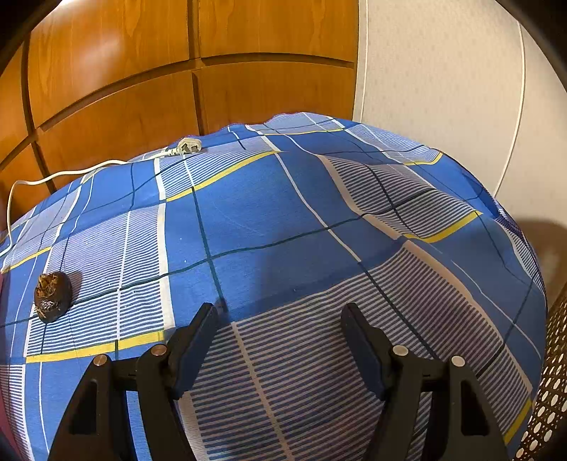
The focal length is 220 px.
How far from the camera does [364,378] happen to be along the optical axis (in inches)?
2.88

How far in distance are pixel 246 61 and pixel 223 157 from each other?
0.290 meters

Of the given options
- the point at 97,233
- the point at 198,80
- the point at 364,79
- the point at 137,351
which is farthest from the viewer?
the point at 364,79

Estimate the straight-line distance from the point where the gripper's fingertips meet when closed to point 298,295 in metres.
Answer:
0.014

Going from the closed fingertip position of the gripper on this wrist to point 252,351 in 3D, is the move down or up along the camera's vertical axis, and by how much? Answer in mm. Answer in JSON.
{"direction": "down", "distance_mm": 18}

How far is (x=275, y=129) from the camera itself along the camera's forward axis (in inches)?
15.03

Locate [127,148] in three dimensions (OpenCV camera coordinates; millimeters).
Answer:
(-305, -200, 329)

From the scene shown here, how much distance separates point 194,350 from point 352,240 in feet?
0.446

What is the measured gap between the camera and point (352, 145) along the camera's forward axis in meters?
0.325

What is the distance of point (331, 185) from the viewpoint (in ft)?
0.670

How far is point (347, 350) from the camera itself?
10.4 centimetres

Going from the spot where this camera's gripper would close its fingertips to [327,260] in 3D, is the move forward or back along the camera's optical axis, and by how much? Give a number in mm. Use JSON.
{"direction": "forward", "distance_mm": 23}

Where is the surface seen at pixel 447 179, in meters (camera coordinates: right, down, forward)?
(0.274, -0.110, 0.264)

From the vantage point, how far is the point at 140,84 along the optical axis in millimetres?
259

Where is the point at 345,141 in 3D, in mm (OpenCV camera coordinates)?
(116, -185, 335)

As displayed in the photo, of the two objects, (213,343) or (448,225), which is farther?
(448,225)

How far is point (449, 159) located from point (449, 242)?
9.60 inches

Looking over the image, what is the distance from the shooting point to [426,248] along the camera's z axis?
5.46 inches

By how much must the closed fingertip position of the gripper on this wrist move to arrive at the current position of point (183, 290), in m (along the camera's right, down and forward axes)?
(-0.064, -0.008, 0.003)

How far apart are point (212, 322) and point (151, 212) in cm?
15.6

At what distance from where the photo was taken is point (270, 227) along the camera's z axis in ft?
0.581

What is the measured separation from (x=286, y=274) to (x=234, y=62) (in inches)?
17.00

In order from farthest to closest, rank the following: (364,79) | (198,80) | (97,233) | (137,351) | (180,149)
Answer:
(364,79) → (198,80) → (180,149) → (97,233) → (137,351)

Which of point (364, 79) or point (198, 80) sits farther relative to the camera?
point (364, 79)

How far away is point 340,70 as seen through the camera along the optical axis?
395mm

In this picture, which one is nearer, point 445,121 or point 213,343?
point 213,343

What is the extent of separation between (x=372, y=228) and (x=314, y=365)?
12.2 cm
